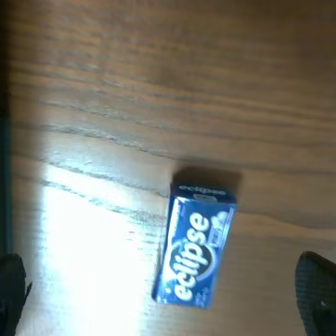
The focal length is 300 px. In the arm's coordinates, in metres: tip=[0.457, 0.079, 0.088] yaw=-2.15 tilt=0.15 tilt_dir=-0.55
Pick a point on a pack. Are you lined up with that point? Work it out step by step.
Pack: at (198, 247)
Going straight down, the gripper lands at: (157, 178)
Gap right in the picture ≈ 0.024 m
Gap up in the picture ≈ -0.035 m
Picture right, in the arm's axes = (cos(yaw), sin(yaw)) = (cos(-2.15), sin(-2.15)) = (-0.547, -0.837)
Picture up, in the arm's axes = (-sin(yaw), cos(yaw)) = (0.837, -0.547)
Move = gap right · picture right + gap up · picture up = 0.024 · (-0.547, -0.837) + (-0.035) · (0.837, -0.547) = (-0.042, -0.001) m
Target = tip + move = (0.457, 0.079) + (-0.042, -0.001) = (0.415, 0.078) m
Length of the move = √((-0.042)² + (-0.001)²) = 0.042 m
Lined up (within 0.02 m)? 0.042 ≥ 0.02, so no
